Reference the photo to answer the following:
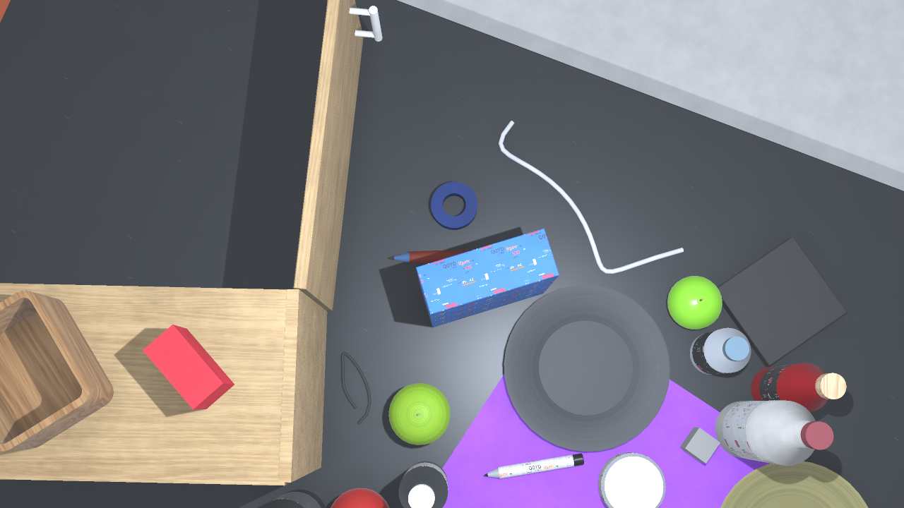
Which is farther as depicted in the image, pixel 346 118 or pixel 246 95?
pixel 246 95

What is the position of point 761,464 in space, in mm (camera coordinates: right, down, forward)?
(416, 283, 1446)

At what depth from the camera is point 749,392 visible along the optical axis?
1.460 m

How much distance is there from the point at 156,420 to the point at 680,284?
691 mm

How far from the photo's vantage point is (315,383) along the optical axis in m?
1.358

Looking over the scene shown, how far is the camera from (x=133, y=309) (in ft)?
3.903

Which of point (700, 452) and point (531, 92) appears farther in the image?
point (531, 92)

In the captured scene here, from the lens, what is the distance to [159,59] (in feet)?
4.992

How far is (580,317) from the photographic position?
57.75 inches

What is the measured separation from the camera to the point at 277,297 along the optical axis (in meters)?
1.192

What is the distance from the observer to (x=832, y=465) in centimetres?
144.7

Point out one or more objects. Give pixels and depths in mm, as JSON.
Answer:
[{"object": "plate", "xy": [587, 367], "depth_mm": 1459}, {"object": "block", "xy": [188, 367], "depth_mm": 1119}]

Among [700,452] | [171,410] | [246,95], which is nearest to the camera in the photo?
[171,410]

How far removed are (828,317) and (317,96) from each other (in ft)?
2.457

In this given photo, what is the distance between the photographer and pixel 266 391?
1.178 m

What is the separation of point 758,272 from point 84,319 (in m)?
0.869

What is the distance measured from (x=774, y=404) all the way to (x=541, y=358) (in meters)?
0.325

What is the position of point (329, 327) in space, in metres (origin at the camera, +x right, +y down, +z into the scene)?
(-0.167, 0.100, 1.470)
